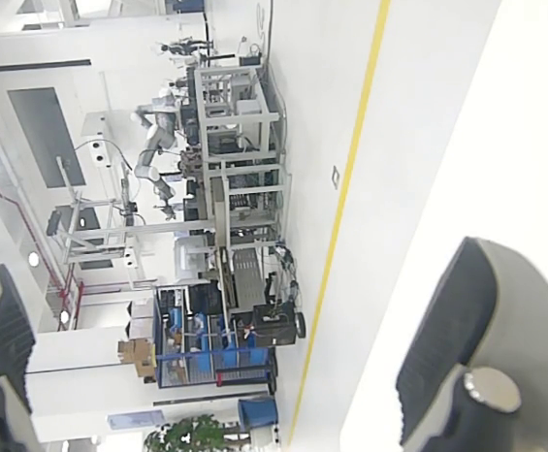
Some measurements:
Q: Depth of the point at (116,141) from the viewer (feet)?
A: 20.1
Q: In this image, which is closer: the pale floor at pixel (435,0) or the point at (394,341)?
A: point at (394,341)
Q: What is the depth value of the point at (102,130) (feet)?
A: 19.7
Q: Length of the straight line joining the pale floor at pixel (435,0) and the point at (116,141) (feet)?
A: 17.5
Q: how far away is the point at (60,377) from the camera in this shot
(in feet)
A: 18.7
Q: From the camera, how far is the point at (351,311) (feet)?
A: 9.4
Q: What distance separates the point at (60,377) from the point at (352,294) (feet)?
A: 15.9
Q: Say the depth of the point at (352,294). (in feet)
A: 9.3
